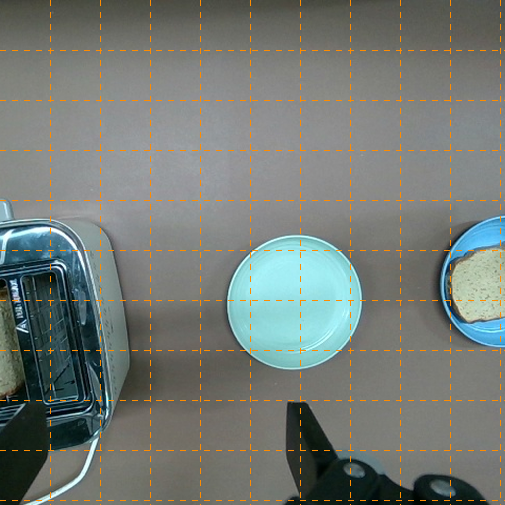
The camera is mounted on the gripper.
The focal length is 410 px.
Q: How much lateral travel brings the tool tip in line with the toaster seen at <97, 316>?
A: 3.6 inches to the left, more or less.
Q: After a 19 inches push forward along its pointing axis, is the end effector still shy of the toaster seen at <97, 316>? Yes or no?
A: No.
